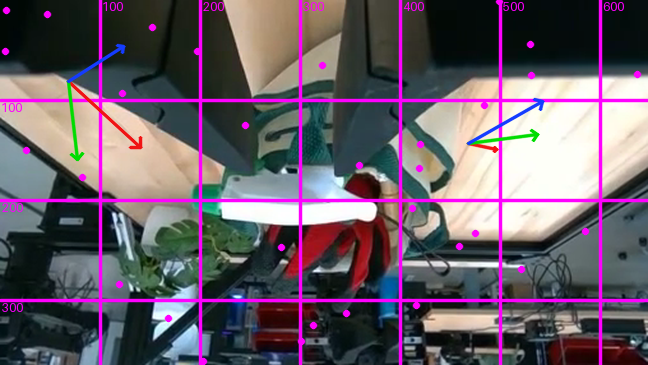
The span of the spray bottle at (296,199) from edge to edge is 3cm.
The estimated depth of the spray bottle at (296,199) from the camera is 21cm.
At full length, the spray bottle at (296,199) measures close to 8cm.
